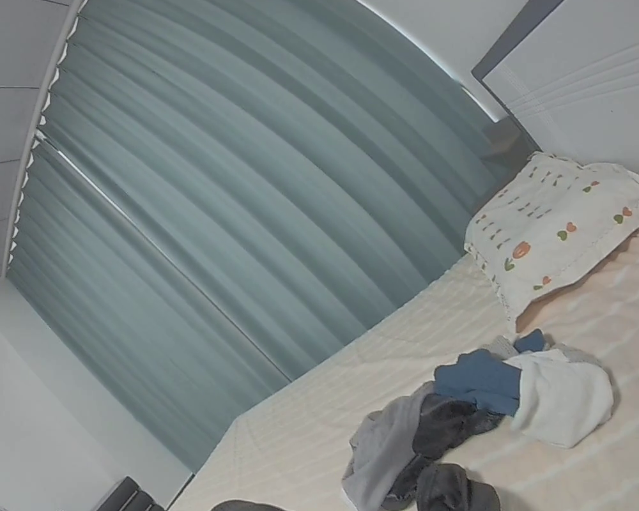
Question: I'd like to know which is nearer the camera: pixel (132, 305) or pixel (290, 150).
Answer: I'd say pixel (290, 150).

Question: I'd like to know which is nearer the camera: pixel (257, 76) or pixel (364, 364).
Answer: I'd say pixel (364, 364).

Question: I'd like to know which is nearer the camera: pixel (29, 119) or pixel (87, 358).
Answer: I'd say pixel (29, 119).

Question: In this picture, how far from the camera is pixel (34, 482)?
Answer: I'd estimate 1.60 m.

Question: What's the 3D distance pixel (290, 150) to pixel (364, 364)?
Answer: That's roughly 1.06 m.

